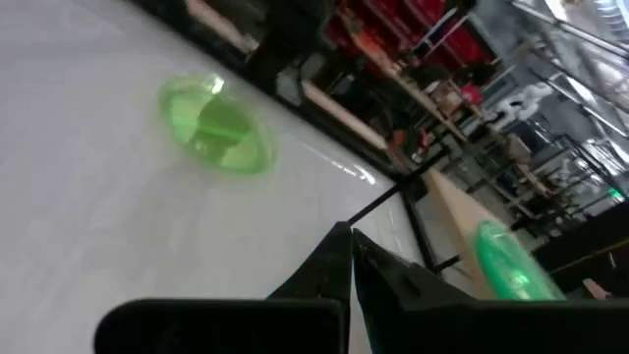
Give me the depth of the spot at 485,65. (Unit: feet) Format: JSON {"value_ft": 12.3}
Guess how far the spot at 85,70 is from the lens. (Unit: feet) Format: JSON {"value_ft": 1.0}
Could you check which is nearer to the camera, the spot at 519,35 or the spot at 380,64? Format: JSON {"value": "spot at 380,64"}
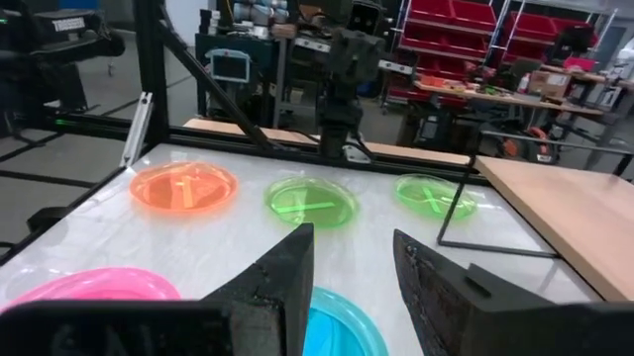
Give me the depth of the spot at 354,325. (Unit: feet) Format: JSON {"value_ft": 1.1}
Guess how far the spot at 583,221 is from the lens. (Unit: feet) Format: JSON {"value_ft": 0.9}
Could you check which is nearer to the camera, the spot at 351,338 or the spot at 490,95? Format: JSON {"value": "spot at 351,338"}
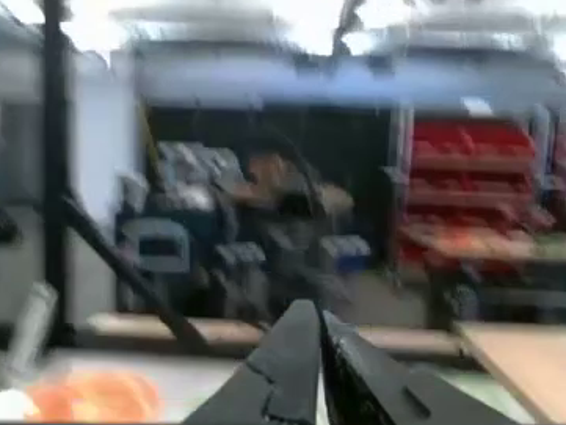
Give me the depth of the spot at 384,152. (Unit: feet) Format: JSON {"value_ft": 12.9}
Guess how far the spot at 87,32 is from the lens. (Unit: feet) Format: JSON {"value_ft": 12.9}
